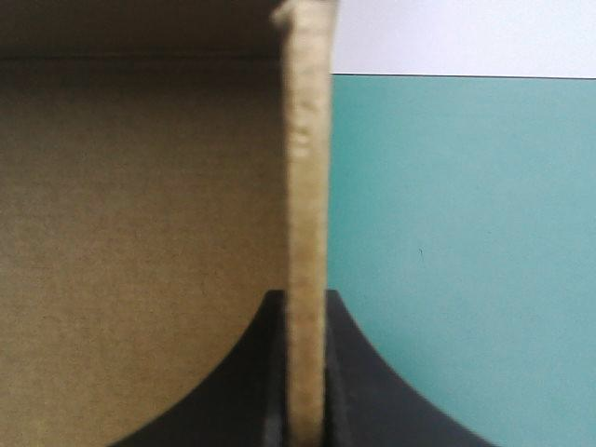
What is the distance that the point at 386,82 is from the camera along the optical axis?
534 millimetres

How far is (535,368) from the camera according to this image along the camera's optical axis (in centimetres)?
38.2

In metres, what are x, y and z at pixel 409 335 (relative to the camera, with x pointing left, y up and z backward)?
(-0.102, -0.121, -0.419)

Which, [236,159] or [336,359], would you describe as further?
[236,159]

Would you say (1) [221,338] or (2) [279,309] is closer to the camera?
(2) [279,309]

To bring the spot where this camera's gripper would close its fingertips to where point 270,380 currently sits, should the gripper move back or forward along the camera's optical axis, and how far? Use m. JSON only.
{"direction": "back", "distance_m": 0.045}

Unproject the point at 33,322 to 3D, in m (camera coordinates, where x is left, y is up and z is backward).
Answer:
(0.101, -0.046, -0.179)

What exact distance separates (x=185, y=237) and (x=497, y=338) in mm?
328

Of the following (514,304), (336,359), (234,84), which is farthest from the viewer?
(514,304)

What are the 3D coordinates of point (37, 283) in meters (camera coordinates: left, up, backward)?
(0.099, -0.031, -0.177)

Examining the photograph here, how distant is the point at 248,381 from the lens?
0.253ft

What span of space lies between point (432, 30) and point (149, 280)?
0.49 meters

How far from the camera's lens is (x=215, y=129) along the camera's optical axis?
16.8 centimetres

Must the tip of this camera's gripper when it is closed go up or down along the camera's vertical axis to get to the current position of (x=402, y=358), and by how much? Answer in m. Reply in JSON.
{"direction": "down", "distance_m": 0.108}

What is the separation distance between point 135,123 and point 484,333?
0.35 meters

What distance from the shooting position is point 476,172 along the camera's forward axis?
462mm

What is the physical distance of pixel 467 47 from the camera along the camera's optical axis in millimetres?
526

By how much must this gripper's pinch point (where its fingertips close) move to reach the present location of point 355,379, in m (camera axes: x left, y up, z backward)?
(-0.009, 0.002, 0.044)

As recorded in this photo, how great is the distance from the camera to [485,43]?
0.52 meters

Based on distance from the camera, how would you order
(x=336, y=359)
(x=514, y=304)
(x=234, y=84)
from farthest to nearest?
1. (x=514, y=304)
2. (x=234, y=84)
3. (x=336, y=359)

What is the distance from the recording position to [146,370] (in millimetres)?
177

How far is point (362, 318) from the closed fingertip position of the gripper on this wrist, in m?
0.33

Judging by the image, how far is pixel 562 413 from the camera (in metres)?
0.36

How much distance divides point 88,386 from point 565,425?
14.07 inches

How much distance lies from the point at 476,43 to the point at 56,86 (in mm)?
479

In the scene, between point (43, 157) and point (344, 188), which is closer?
point (43, 157)

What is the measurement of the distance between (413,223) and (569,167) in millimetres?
155
